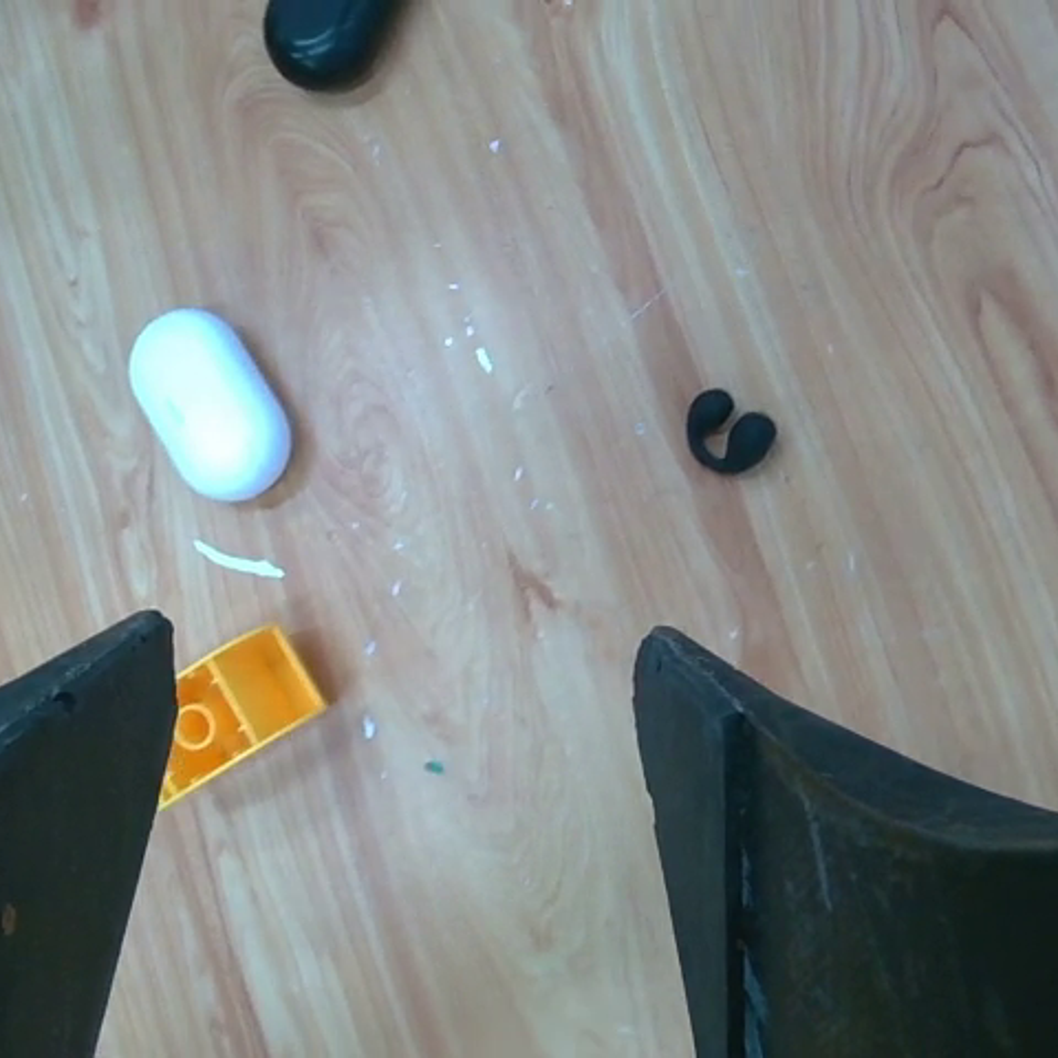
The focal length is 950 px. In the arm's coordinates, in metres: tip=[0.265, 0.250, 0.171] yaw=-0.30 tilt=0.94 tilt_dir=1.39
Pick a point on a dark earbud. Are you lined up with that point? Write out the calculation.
Dark earbud: at (750, 435)
Going straight down, the gripper lands at: (507, 603)
Error right in the picture ≈ 0.074 m
Error up in the picture ≈ 0.050 m
Picture right, in the arm's axes = (cos(yaw), sin(yaw)) = (cos(-0.30), sin(-0.30)) = (0.955, -0.296)
Picture up, in the arm's axes = (-sin(yaw), cos(yaw)) = (0.296, 0.955)
Move = error right * picture right + error up * picture up = 0.074 * (0.955, -0.296) + 0.050 * (0.296, 0.955) = (0.085, 0.026) m
Target = tip + move = (0.265, 0.250) + (0.085, 0.026) = (0.350, 0.276) m
Length of the move = sqrt(0.085^2 + 0.026^2) = 0.089 m
Lined up (within 0.02 m)? 0.089 >= 0.02, so no
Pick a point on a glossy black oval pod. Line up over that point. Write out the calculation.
Glossy black oval pod: at (309, 54)
Going straight down, the gripper lands at: (507, 603)
Error right in the picture ≈ -0.058 m
Error up in the picture ≈ 0.175 m
Picture right, in the arm's axes = (cos(yaw), sin(yaw)) = (cos(-0.30), sin(-0.30)) = (0.955, -0.296)
Picture up, in the arm's axes = (-sin(yaw), cos(yaw)) = (0.296, 0.955)
Move = error right * picture right + error up * picture up = -0.058 * (0.955, -0.296) + 0.175 * (0.296, 0.955) = (-0.004, 0.184) m
Target = tip + move = (0.265, 0.250) + (-0.004, 0.184) = (0.261, 0.434) m
Length of the move = sqrt((-0.004)^2 + 0.184^2) = 0.184 m
Already lined up (within 0.02 m)? 0.184 >= 0.02, so no
